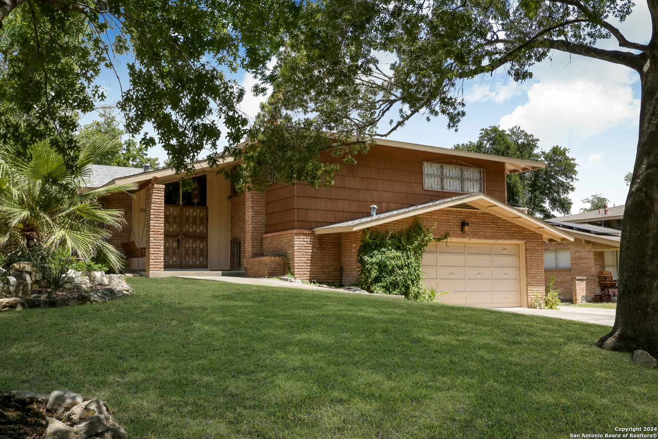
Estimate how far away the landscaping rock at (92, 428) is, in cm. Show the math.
Edge pixels: (74, 427), (104, 415)
Real size ≈ 22.6 cm
Size in the image = sqrt((104 - 74)^2 + (427 - 415)^2) = 32 px
Focal length ≈ 490 px
Depth = focal length * real size / size in the image = 490 * 22.6 / 32 = 346.1 cm
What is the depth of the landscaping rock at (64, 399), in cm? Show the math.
Edge pixels: (47, 401), (82, 401)
Real size ≈ 27.3 cm
Size in the image = 82 - 47 = 35 px
Depth = focal length * real size / size in the image = 490 * 27.3 / 35 = 382.2 cm
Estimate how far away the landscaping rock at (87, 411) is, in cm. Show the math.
Edge pixels: (65, 414), (107, 412)
Real size ≈ 32.0 cm
Size in the image = sqrt((107 - 65)^2 + (414 - 412)^2) = 42 px
Depth = focal length * real size / size in the image = 490 * 32.0 / 42 = 373.3 cm
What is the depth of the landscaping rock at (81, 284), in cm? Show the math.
Edge pixels: (73, 285), (93, 285)
Real size ≈ 37.2 cm
Size in the image = 93 - 73 = 20 px
Depth = focal length * real size / size in the image = 490 * 37.2 / 20 = 911.4 cm
